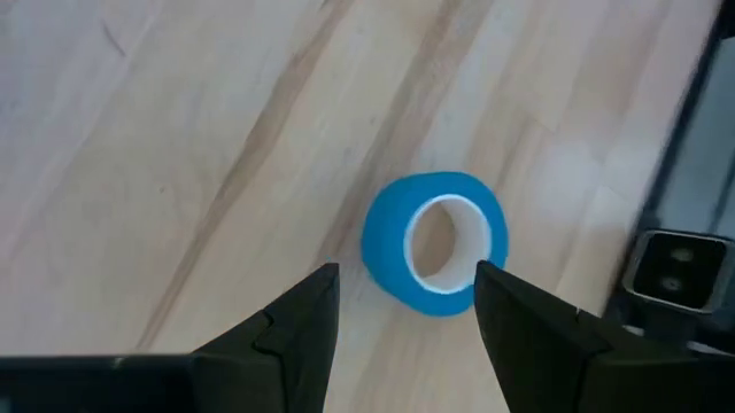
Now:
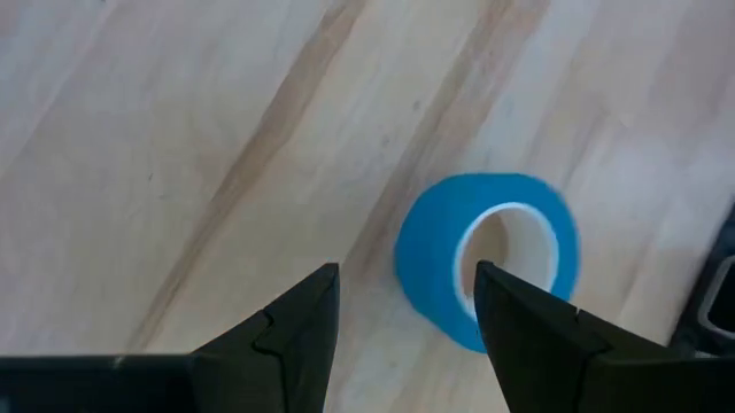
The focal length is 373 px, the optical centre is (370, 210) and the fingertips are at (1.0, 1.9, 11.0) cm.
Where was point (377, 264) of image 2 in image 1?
[345, 251]
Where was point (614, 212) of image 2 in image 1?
[545, 201]
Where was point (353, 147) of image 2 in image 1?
[321, 158]
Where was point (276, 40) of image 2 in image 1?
[254, 79]
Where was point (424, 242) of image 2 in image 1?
[380, 229]
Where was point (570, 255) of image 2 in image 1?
[500, 234]
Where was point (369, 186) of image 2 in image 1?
[336, 188]
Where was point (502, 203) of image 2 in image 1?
[438, 194]
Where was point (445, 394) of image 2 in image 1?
[411, 357]
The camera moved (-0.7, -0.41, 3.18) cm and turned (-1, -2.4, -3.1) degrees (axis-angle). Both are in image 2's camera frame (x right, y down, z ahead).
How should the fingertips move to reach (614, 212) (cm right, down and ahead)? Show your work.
Match in image 1: (545, 201)
Lens distortion: small
Corrected for the turn = (545, 201) rotated by (1, 2.4, 3.1) degrees = (565, 204)
Shift in x = 565 - 614 = -49 px
Pixels from centre = 565 - 370 = 195 px
Depth = (focal length * move right - pixels from centre * move ahead) / shift = (373 * (-0.7) - 195 * 3.18) / (-49) = (-261.1 - 620.1) / (-49) = -881.2 / (-49) = 18.0 cm
Right of the camera = (x - centre x) * depth / focal length = (614 - 370) * 18.0 / 373 = 11.8 cm
Down from the camera = (y - centre y) * depth / focal length = (212 - 210) * 18.0 / 373 = 0.1 cm
From the fingertips = (right, down, depth) - fingertips = (11.8, 0.1, 18.0) - (1.0, 1.9, 11.0) = (10.8, -1.8, 7.0) cm
Between the fingers? no
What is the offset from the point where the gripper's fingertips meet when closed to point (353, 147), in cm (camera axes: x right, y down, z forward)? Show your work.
Match in image 1: (321, 158)
Lens distortion: small
Corrected for the turn = (321, 158) rotated by (1, 2.4, 3.1) degrees = (340, 149)
Shift in x = 340 - 353 = -13 px
Pixels from centre = 340 - 370 = -30 px
Depth = (focal length * move right - pixels from centre * move ahead) / shift = (373 * (-0.7) - (-30) * 3.18) / (-13) = (-261.1 - (-95.4)) / (-13) = -165.7 / (-13) = 12.7 cm
Right of the camera = (x - centre x) * depth / focal length = (353 - 370) * 12.7 / 373 = -0.6 cm
Down from the camera = (y - centre y) * depth / focal length = (147 - 210) * 12.7 / 373 = -2.1 cm
From the fingertips = (right, down, depth) - fingertips = (-0.6, -2.1, 12.7) - (1.0, 1.9, 11.0) = (-1.6, -4.0, 1.7) cm
Between the fingers? no
